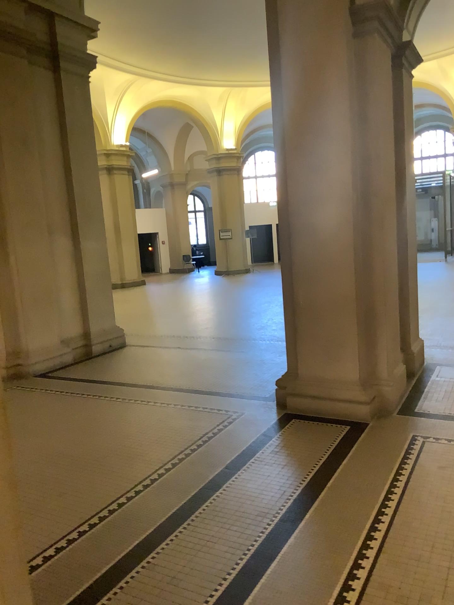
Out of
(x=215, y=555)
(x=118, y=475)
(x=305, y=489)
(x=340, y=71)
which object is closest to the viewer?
(x=215, y=555)

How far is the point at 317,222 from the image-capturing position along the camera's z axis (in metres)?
4.12

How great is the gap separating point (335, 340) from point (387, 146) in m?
1.63

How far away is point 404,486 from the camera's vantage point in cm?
295

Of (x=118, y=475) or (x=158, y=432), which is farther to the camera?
(x=158, y=432)

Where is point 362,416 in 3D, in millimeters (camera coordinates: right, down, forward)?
(1085, 960, 4016)

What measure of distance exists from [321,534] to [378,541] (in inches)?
10.9

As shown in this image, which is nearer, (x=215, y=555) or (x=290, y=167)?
(x=215, y=555)

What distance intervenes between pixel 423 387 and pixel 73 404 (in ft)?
11.0

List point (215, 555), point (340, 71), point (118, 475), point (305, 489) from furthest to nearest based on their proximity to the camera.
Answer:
point (340, 71) > point (118, 475) > point (305, 489) > point (215, 555)

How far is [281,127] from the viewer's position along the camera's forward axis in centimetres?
414

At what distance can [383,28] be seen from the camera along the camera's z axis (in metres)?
4.11

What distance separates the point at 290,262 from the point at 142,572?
2648mm

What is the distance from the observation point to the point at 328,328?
419 centimetres

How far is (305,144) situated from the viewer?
4055 millimetres

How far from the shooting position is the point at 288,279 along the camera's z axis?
4297 mm

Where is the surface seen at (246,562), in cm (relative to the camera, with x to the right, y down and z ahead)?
(9, 127, 239)

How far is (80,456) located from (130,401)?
118 cm

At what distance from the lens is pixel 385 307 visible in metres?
4.17

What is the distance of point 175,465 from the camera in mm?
3475

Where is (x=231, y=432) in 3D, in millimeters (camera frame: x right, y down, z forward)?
(46, 1083, 3982)

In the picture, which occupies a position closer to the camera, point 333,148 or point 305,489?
point 305,489

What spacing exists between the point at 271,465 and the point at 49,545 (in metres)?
1.45
